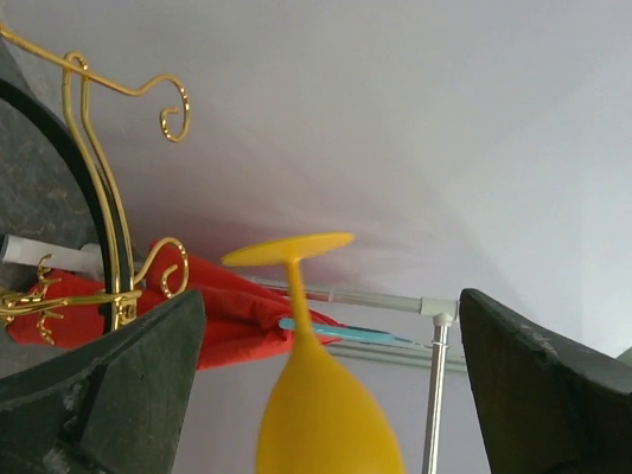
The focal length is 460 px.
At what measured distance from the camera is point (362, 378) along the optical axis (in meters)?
1.009

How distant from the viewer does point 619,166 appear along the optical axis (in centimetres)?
51.1

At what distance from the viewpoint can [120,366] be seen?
0.094 m

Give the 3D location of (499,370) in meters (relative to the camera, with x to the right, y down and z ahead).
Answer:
(0.045, 0.033, 0.110)

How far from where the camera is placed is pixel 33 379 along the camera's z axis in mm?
83

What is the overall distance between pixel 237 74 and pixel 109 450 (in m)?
0.469

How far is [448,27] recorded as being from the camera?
0.426m

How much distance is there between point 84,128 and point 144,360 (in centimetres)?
20.7

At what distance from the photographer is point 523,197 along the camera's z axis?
576 mm

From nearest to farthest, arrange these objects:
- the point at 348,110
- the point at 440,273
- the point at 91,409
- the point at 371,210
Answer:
1. the point at 91,409
2. the point at 348,110
3. the point at 371,210
4. the point at 440,273

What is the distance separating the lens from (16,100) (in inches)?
10.20

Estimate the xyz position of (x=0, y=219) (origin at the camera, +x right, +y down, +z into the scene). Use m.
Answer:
(-0.358, -0.020, 0.536)

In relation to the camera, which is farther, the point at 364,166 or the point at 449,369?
the point at 449,369

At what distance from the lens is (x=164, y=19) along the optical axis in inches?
18.43

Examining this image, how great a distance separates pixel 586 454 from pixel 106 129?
63.3 cm

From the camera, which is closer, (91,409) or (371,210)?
(91,409)

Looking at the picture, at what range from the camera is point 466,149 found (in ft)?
1.741

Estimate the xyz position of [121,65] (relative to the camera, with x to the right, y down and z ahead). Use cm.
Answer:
(-21.5, -19.0, 51.8)

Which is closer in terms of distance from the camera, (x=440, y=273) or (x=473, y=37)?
(x=473, y=37)

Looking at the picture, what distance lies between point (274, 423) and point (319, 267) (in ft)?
1.743

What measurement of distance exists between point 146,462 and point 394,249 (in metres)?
0.619

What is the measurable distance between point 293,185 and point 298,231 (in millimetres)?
101

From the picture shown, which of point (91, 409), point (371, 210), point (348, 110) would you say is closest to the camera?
point (91, 409)
